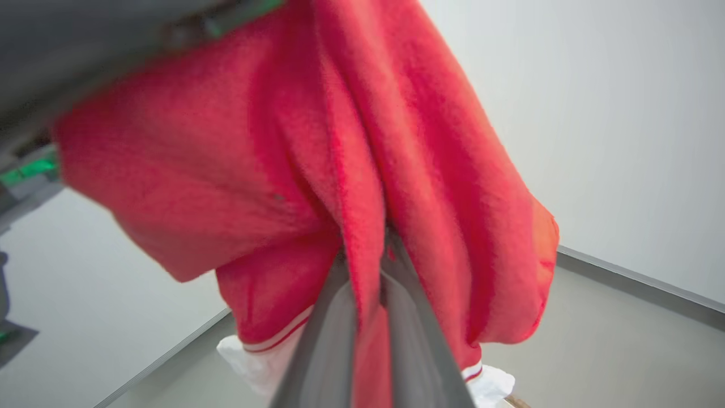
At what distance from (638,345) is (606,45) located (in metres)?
0.53

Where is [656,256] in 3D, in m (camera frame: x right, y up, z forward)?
(0.537, -0.098, 0.483)

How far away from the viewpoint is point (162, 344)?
19.91 inches

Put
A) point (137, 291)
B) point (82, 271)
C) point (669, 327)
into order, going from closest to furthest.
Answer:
point (82, 271) < point (137, 291) < point (669, 327)

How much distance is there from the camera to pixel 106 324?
1.393ft

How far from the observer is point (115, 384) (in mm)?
461

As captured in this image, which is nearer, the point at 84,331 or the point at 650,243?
the point at 84,331

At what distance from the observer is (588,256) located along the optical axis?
56.7 cm

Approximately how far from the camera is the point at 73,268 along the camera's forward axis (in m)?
0.37

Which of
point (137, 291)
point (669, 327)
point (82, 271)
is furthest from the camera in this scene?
point (669, 327)

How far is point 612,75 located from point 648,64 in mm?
43

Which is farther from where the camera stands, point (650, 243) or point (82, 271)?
point (650, 243)

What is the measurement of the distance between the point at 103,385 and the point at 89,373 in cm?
3.8

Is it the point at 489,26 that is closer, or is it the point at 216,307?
the point at 489,26

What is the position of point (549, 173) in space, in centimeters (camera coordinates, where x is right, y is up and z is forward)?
(36.7, 5.9, 53.9)

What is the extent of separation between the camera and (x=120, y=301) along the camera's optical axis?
43.1 cm

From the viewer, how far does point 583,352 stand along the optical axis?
1.628 ft

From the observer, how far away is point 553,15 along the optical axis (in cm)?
41.7

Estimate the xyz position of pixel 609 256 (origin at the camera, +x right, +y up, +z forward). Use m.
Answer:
(0.494, -0.106, 0.539)

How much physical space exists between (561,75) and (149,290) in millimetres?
778

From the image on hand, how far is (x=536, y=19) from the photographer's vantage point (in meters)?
0.43

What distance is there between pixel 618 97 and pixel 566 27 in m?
0.14

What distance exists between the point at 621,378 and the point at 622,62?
0.52 meters
